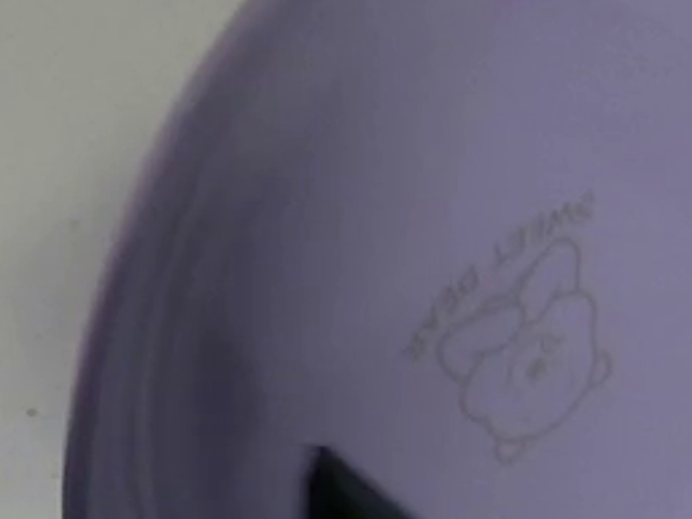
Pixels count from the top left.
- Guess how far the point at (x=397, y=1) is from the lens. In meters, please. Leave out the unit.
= 0.157
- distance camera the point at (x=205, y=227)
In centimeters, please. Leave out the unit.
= 14.7
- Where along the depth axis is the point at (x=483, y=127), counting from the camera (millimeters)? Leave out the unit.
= 180
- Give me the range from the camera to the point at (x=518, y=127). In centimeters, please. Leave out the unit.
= 18.5
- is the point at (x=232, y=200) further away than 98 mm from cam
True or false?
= true
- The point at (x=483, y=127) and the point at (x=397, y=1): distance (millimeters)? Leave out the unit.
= 31
